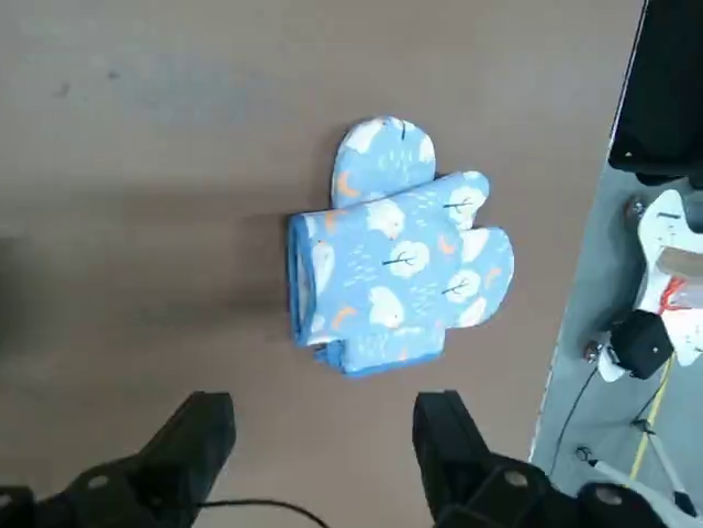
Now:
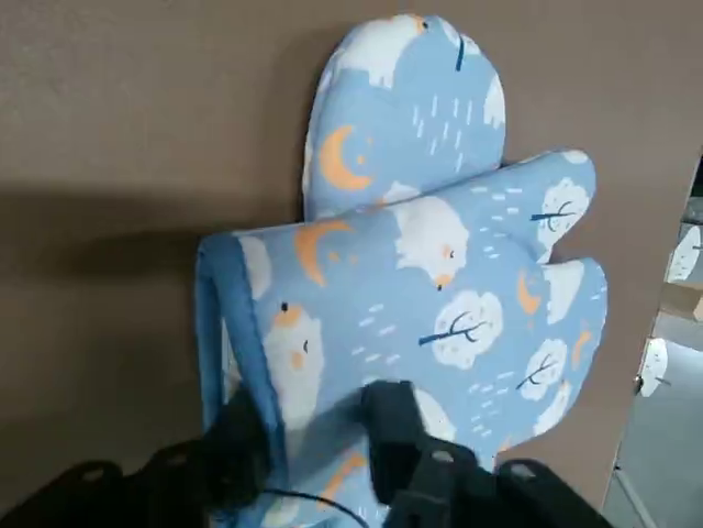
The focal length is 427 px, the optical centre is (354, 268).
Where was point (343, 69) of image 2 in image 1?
[346, 147]
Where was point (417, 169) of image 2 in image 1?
[383, 185]
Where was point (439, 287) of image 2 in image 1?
[391, 239]
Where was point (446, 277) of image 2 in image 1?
[394, 234]
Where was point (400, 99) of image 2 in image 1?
[373, 156]
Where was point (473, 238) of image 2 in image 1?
[408, 216]
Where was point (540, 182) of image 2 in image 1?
[449, 188]
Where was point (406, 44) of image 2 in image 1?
[375, 133]
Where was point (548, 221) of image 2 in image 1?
[455, 208]
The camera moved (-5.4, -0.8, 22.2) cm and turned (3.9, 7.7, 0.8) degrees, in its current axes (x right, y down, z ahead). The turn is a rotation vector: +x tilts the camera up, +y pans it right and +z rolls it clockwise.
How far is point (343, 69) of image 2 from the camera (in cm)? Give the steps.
Match in image 1: (346, 147)
Lens distortion: small
Corrected for the turn = (346, 147) rotated by (-3.9, -7.7, -0.8) degrees = (287, 177)
Disparity in y = 177 - 69 = 108 px
Pixels from centre = 177 - 268 = -91 px
Depth = (focal length * move down - pixels from centre * move ahead) / disparity = (427 * (-0.8) - (-91) * 22.2) / 108 = (-341.6 - (-2020.2)) / 108 = 1678.6 / 108 = 15.5 cm
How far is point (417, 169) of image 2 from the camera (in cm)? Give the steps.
Match in image 1: (383, 185)
Lens distortion: small
Corrected for the turn = (383, 185) rotated by (-3.9, -7.7, -0.8) degrees = (325, 215)
Disparity in x = 325 - 417 = -92 px
Pixels from centre = 325 - 354 = -29 px
Depth = (focal length * move right - pixels from centre * move ahead) / disparity = (427 * (-5.4) - (-29) * 22.2) / (-92) = (-2305.8 - (-643.8)) / (-92) = -1662 / (-92) = 18.1 cm
